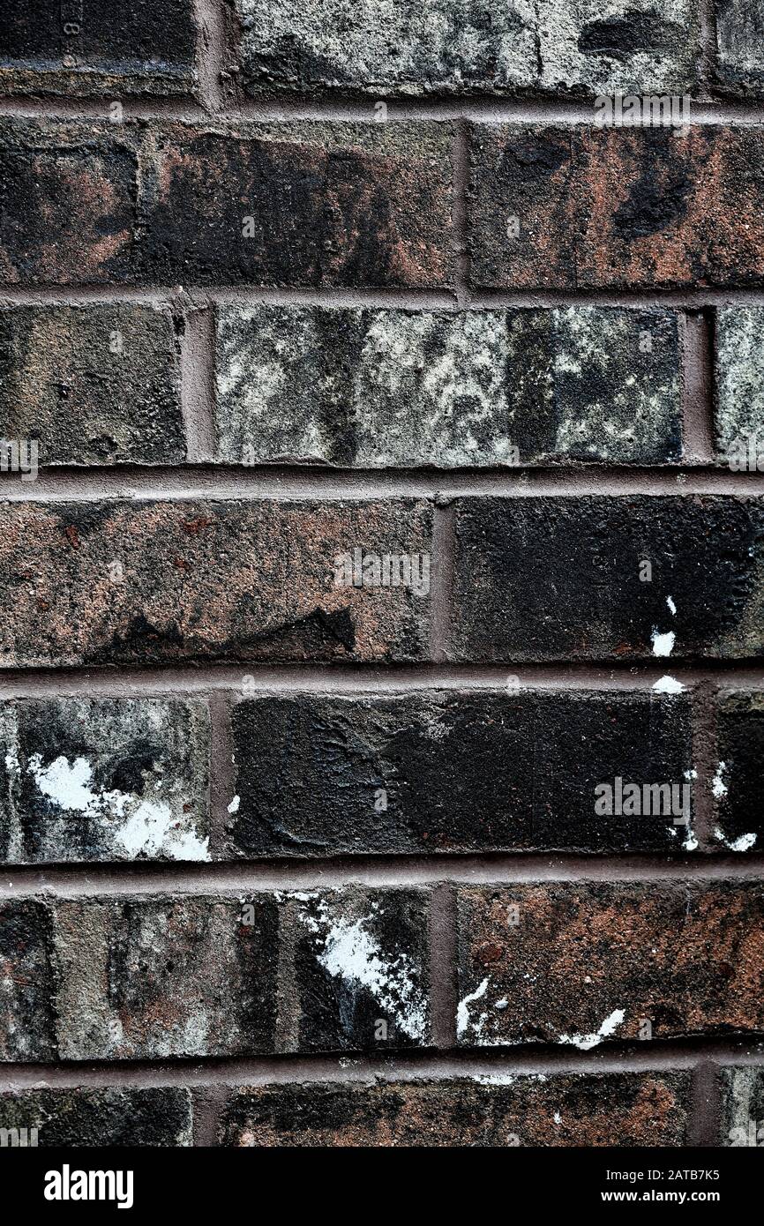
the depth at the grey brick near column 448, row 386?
60.2 cm
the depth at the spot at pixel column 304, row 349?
59.8 cm
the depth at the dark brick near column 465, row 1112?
60.3 cm
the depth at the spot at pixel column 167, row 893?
59.9 cm
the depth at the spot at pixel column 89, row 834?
60.0 cm
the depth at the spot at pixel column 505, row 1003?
60.6 cm
